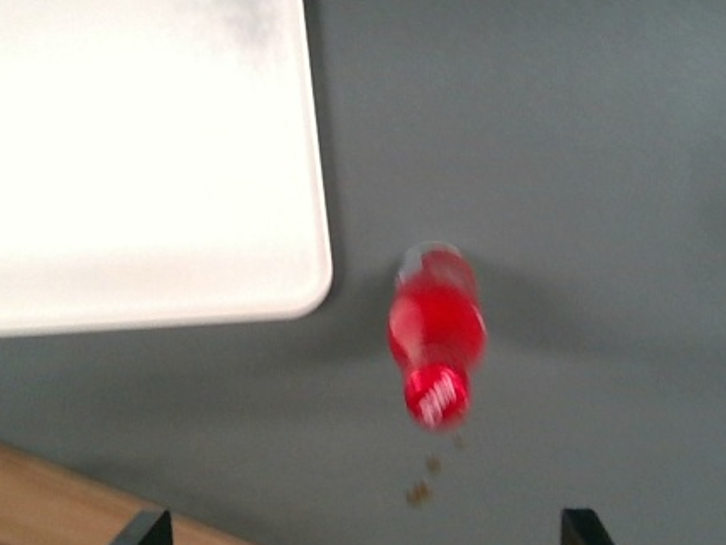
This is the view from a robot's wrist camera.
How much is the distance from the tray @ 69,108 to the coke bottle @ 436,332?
That's roughly 0.287m.
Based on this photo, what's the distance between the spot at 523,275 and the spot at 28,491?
0.380m
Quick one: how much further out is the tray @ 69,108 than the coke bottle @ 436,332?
Around 0.125m, I think.
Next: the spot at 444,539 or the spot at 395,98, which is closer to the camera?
The spot at 395,98 is nearer.
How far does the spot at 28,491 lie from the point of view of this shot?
The camera is 0.474m from the spot at 28,491.
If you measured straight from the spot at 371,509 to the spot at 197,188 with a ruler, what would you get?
approx 0.267m
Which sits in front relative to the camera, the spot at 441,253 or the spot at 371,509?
The spot at 441,253 is closest.
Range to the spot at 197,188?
Close to 0.440m.
